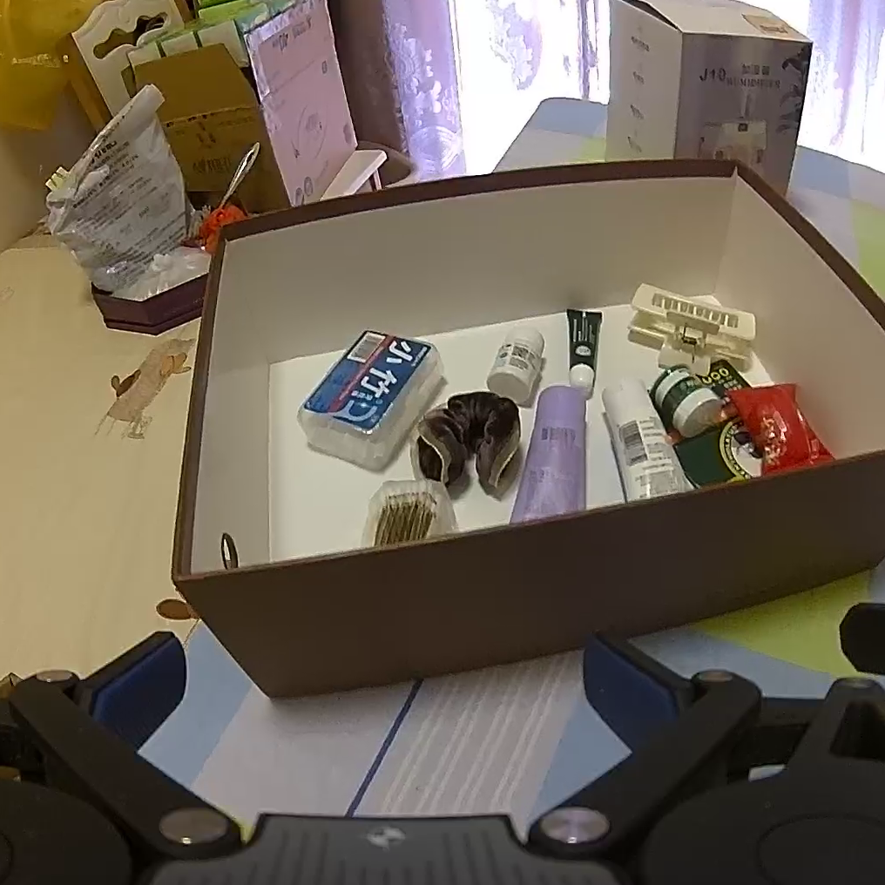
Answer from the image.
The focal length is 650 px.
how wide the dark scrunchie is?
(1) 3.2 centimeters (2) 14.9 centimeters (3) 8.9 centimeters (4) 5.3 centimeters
(4)
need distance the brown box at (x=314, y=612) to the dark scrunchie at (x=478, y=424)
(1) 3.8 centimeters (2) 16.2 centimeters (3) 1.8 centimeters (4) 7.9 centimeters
(2)
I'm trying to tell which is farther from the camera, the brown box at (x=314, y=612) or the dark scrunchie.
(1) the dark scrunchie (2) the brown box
(1)
